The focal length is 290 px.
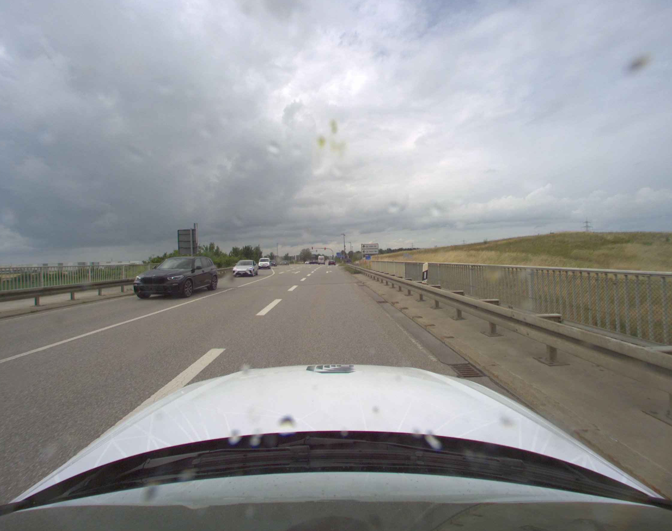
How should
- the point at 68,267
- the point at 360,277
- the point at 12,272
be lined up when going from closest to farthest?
1. the point at 12,272
2. the point at 68,267
3. the point at 360,277

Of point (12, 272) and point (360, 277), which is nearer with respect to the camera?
point (12, 272)

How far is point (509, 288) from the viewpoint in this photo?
6.24 meters

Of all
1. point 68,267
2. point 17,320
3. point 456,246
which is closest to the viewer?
point 17,320

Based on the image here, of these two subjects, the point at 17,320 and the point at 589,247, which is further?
the point at 589,247

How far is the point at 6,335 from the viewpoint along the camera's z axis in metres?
5.94

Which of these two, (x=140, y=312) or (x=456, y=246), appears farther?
(x=456, y=246)

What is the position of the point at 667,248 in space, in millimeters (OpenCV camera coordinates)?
(50431, -2540, 45949)

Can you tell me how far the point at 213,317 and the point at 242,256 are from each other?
64.7 metres

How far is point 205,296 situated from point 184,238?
2360 cm

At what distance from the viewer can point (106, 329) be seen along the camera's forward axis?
6.44 m

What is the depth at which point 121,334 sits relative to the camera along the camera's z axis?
597 centimetres

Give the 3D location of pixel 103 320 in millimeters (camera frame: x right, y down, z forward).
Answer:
(-6220, 1443, 7576)

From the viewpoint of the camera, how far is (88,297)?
11829mm

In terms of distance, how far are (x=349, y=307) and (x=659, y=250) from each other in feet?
195

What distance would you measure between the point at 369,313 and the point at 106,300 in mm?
10656

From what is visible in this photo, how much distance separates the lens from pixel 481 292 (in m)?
7.33

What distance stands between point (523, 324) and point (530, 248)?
55.3 meters

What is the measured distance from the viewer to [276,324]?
6.93 m

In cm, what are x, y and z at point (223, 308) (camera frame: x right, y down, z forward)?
(-363, 134, 924)

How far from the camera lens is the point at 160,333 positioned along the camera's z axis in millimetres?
6024

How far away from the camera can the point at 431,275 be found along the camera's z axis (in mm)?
10844

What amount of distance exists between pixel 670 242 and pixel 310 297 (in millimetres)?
68431
